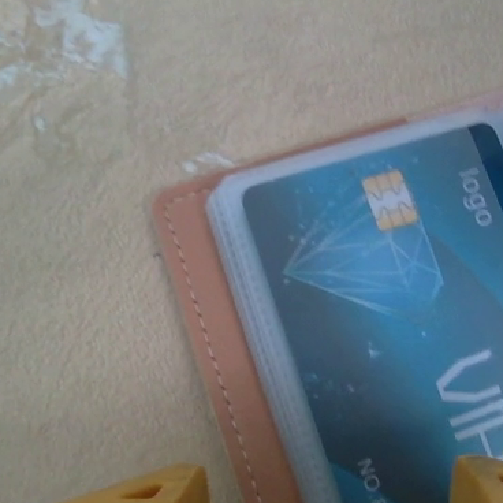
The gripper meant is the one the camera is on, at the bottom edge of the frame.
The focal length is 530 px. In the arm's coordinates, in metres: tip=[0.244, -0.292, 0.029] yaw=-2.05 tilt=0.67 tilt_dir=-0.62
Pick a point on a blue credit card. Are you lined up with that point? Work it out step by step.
Blue credit card: pixel (433, 342)
Spot straight below the gripper: (325, 481)
Gap right in the image ≈ 0.020 m
Gap up in the image ≈ 0.024 m
Image right, in the arm's axes = (cos(yaw), sin(yaw)) = (cos(-2.05), sin(-2.05)) = (-0.461, -0.887)
Image up, in the arm's axes = (-sin(yaw), cos(yaw)) = (0.887, -0.461)
Move = gap right * image right + gap up * image up = 0.020 * (-0.461, -0.887) + 0.024 * (0.887, -0.461) = (0.012, -0.029) m
Goal = tip + move = (0.244, -0.292) + (0.012, -0.029) = (0.256, -0.321) m
Length of the move = sqrt(0.012^2 + (-0.029)^2) = 0.031 m
Lined up (within 0.02 m)? 0.031 >= 0.02, so no
